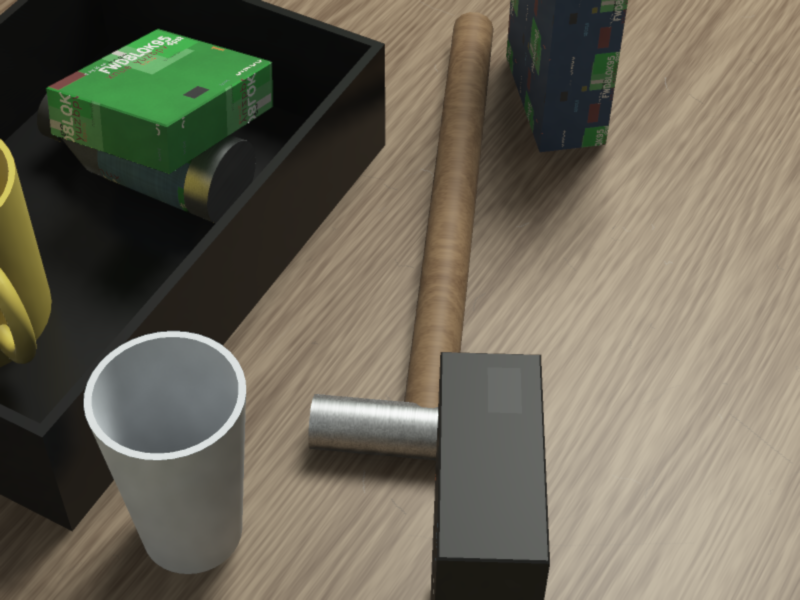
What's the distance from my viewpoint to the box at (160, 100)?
718 millimeters
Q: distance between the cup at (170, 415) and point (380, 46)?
254 millimeters
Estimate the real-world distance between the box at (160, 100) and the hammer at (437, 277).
167 millimeters
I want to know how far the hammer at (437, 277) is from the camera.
726 millimeters
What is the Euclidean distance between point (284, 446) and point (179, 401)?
80 millimeters
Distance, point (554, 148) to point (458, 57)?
82 millimeters
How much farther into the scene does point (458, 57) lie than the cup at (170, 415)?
215 millimeters
